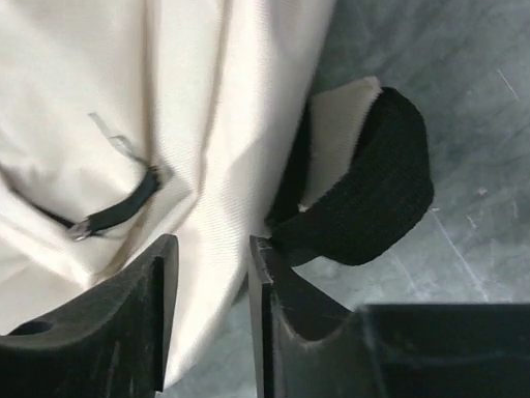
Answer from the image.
Would rotating the camera to the left push the cream fabric at (x=159, y=38) further from the centre of view? no
Which side edge of the image is the cream fabric at (x=159, y=38) close to, right or left? left
